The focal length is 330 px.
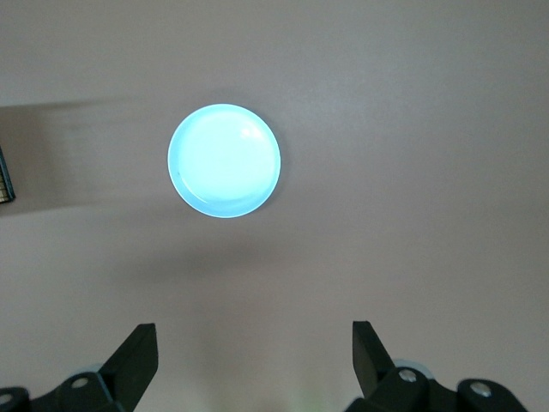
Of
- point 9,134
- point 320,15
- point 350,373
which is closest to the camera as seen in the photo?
point 320,15

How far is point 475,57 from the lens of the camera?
1.724 ft

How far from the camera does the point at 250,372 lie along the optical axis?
2.075ft

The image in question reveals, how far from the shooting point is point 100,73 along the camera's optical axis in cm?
53.2

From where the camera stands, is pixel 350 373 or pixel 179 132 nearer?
pixel 179 132

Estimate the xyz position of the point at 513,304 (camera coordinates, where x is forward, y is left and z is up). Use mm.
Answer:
(604, -435, -178)

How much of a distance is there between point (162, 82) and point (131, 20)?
10.4 centimetres

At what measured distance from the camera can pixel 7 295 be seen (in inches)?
23.76

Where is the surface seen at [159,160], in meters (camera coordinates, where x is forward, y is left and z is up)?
(0.559, 0.198, 0.078)

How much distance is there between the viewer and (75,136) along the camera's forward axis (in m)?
0.550

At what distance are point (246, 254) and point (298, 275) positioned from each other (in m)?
0.101

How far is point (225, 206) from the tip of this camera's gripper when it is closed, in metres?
0.415

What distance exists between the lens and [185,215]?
0.576 meters

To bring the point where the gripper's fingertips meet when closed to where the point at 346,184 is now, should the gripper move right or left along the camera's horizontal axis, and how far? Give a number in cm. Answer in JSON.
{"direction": "right", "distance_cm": 12.9}

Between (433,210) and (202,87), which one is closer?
(202,87)

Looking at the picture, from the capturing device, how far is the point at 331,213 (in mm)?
574

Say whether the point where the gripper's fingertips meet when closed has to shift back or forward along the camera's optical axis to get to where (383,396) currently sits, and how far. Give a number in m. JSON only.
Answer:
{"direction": "back", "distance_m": 0.070}

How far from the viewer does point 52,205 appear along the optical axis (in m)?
0.572

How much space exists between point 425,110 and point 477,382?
0.524m

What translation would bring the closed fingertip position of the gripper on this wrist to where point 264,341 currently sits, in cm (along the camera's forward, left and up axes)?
(45.6, 1.2, -19.1)

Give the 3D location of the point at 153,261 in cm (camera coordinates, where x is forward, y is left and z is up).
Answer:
(59.1, 21.9, -9.6)

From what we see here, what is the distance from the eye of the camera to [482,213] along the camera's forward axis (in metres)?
0.573

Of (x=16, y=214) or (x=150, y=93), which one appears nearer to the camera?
(x=150, y=93)

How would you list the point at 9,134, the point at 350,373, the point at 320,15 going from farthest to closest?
the point at 350,373
the point at 9,134
the point at 320,15

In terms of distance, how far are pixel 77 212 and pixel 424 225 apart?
605mm

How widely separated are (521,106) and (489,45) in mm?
113

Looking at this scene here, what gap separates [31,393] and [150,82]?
0.632 metres
